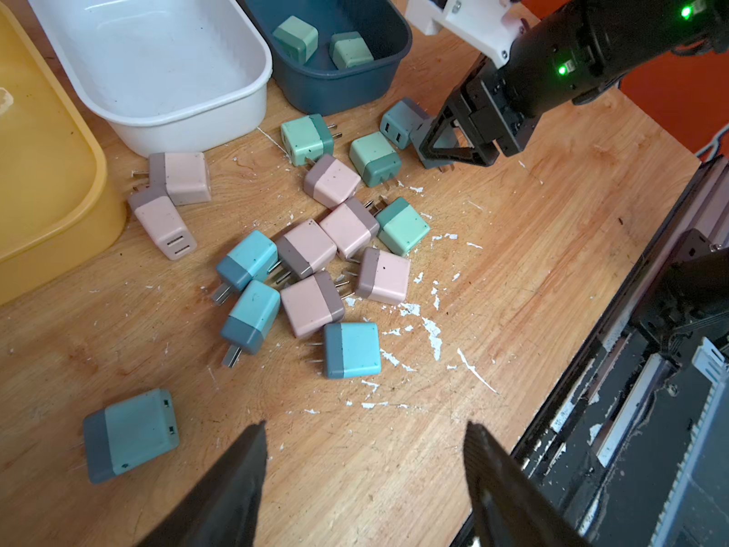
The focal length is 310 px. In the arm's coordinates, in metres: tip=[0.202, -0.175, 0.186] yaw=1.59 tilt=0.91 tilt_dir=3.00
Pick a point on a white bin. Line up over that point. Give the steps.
White bin: pixel (166, 65)
Where the gripper would land: (319, 421)
Offset right in the image ≈ -0.189 m
Offset up in the image ≈ 0.338 m
Image right, in the arm's axes = (cos(yaw), sin(yaw)) = (cos(1.59), sin(1.59)) = (-0.019, 1.000)
Image up, in the arm's axes = (-sin(yaw), cos(yaw)) = (-1.000, -0.019)
Move = offset right × image right + offset up × image up = -0.189 × (-0.019, 1.000) + 0.338 × (-1.000, -0.019) = (-0.334, -0.195) m
New position = tip + move = (0.202, -0.175) + (-0.334, -0.195) = (-0.132, -0.370) m
Distance to move = √((-0.334)² + (-0.195)²) = 0.387 m
Lined up already (within 0.02 m)? 0.387 ≥ 0.02, so no
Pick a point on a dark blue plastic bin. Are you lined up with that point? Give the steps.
Dark blue plastic bin: pixel (325, 90)
Where the gripper would land: (319, 421)
Offset right in the image ≈ -0.013 m
Offset up in the image ≈ 0.294 m
Image right, in the arm's axes = (cos(yaw), sin(yaw)) = (cos(1.59), sin(1.59)) = (-0.019, 1.000)
Image up, in the arm's axes = (-sin(yaw), cos(yaw)) = (-1.000, -0.019)
Move = offset right × image right + offset up × image up = -0.013 × (-0.019, 1.000) + 0.294 × (-1.000, -0.019) = (-0.294, -0.019) m
New position = tip + move = (0.202, -0.175) + (-0.294, -0.019) = (-0.092, -0.194) m
Distance to move = √((-0.294)² + (-0.019)²) = 0.295 m
Lined up (within 0.02 m)? 0.295 ≥ 0.02, so no
